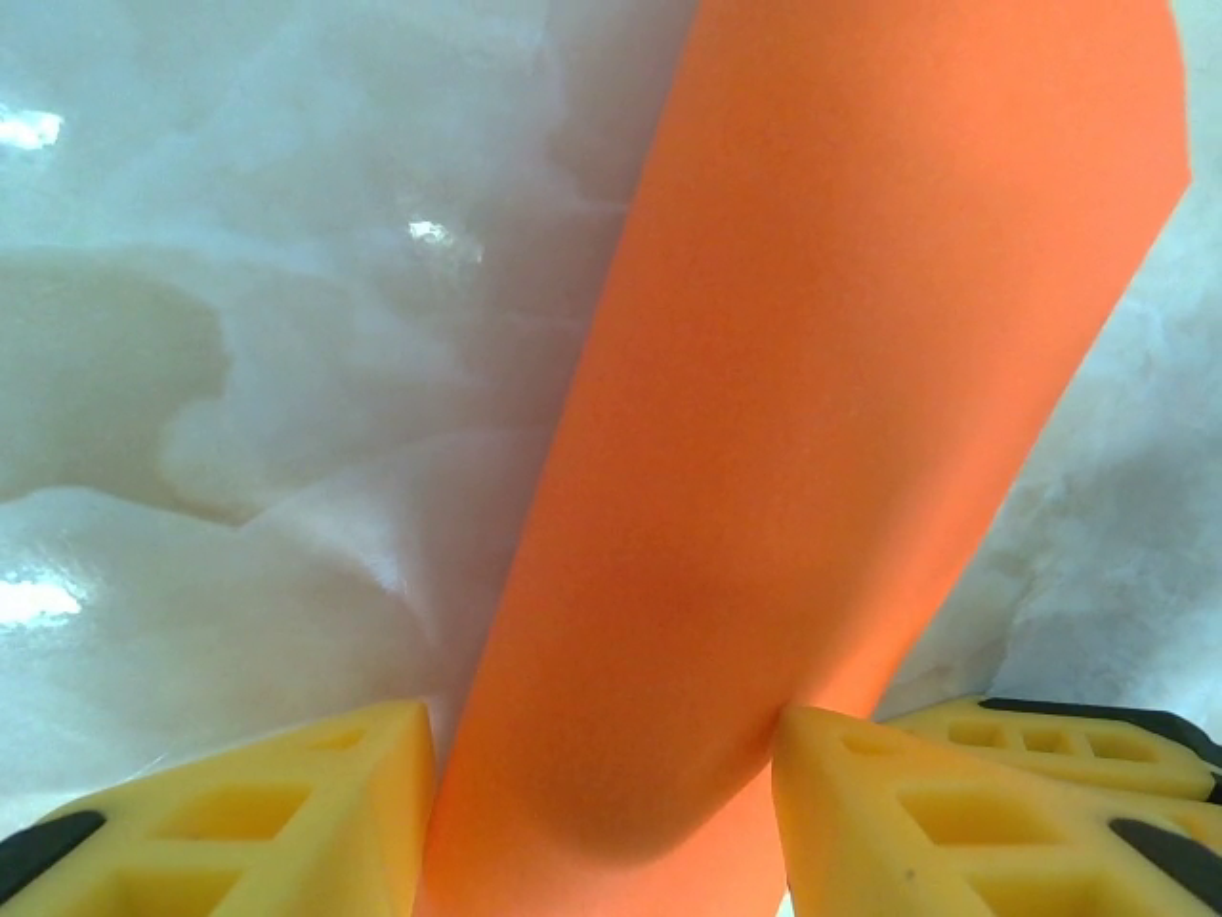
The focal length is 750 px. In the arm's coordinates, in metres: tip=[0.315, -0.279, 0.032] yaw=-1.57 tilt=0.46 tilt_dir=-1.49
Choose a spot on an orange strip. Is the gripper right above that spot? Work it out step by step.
Orange strip: at (905, 199)
Going straight down, the gripper lands at: (605, 739)
Offset right in the image ~ 0.036 m
Offset up in the image ~ 0.063 m
Image right, in the arm's axes = (cos(yaw), sin(yaw)) = (cos(-1.57), sin(-1.57)) = (0.001, -1.000)
Image up, in the arm's axes = (-sin(yaw), cos(yaw)) = (1.000, 0.001)
Move = offset right * image right + offset up * image up = 0.036 * (0.001, -1.000) + 0.063 * (1.000, 0.001) = (0.063, -0.036) m
Goal = tip + move = (0.315, -0.279) + (0.063, -0.036) = (0.378, -0.315) m
Length of the move = sqrt(0.063**2 + (-0.036)**2) = 0.073 m
Lined up (within 0.02 m)? 0.073 >= 0.02, so no
